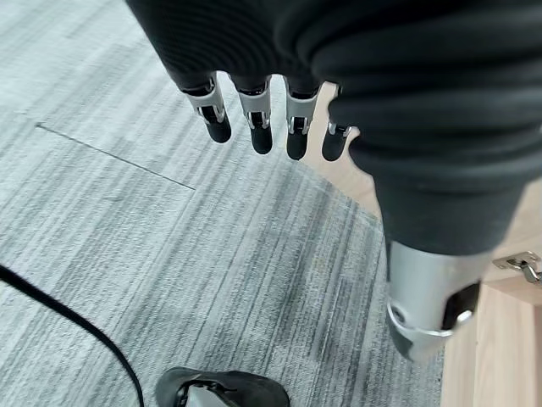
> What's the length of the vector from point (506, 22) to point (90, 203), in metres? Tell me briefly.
As the crow flies, point (506, 22) to point (90, 203) is 0.530 metres.
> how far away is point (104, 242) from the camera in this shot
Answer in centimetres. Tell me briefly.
The camera is separated from point (104, 242) by 42.5 centimetres.
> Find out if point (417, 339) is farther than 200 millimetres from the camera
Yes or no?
no
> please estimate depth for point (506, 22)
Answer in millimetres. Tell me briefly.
Point (506, 22) sits 40 millimetres from the camera.
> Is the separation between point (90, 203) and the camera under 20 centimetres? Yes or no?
no
